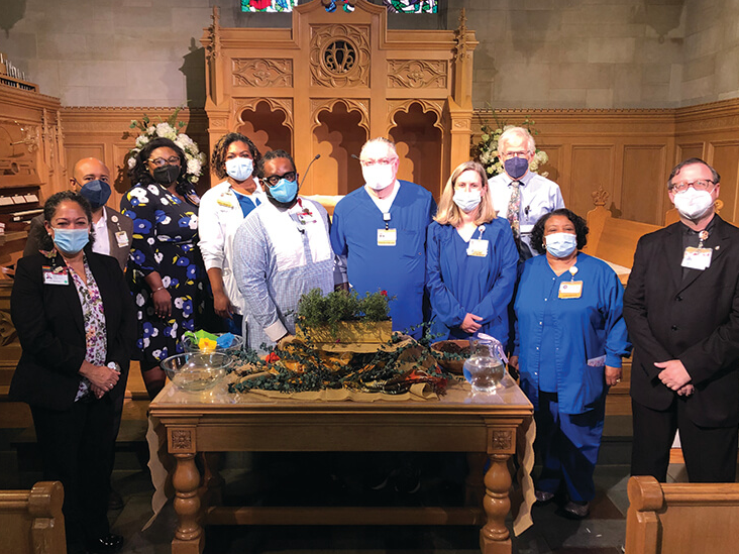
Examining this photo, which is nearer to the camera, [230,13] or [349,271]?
[349,271]

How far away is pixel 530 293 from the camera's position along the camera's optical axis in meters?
2.89

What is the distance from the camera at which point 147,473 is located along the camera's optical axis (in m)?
3.37

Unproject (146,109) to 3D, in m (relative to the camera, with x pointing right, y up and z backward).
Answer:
(-2.44, 1.83, -7.03)

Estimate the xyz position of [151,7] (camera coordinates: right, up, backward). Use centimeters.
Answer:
(-236, 292, -695)

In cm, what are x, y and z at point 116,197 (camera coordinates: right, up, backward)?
(-284, 90, -720)

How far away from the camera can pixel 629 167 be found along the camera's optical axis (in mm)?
7309

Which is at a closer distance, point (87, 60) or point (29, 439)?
point (29, 439)

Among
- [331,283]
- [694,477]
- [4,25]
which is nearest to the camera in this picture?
[694,477]

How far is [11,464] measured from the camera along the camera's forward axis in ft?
11.1

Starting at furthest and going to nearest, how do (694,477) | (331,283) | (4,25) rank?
(4,25) > (331,283) > (694,477)

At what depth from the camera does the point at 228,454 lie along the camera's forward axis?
342 cm

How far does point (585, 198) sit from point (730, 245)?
16.8ft

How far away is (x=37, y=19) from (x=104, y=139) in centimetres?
141

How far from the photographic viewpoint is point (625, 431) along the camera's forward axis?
11.6ft

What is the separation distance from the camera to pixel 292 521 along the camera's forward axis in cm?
266

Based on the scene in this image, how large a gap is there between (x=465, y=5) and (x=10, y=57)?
4.95 m

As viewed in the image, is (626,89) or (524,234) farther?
(626,89)

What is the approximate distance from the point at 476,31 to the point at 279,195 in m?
4.89

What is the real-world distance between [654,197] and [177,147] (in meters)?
5.83

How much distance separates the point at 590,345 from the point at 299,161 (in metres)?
4.10

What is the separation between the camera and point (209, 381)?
254 cm

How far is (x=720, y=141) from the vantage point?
20.8 ft
